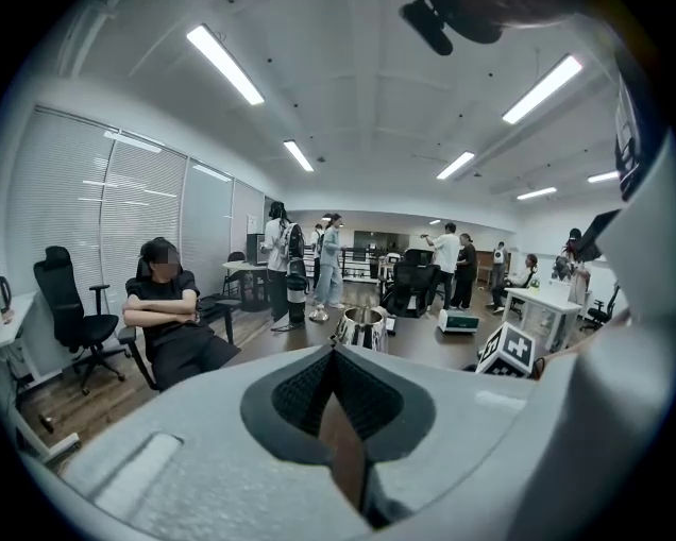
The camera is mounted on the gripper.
the surface at (237, 364) vs the surface at (398, 259) nearer	surface at (237, 364)
the surface at (282, 184) camera depth (meters)	4.55
more distant: the surface at (246, 202) or the surface at (403, 313)	surface at (246, 202)
the surface at (398, 259) → the surface at (246, 202) length (meters)	3.68
depth at the surface at (406, 130) (meters)	2.68
range to the surface at (204, 290) (meters)	2.25
distance the surface at (406, 130) to the surface at (204, 290) (meters)	5.12
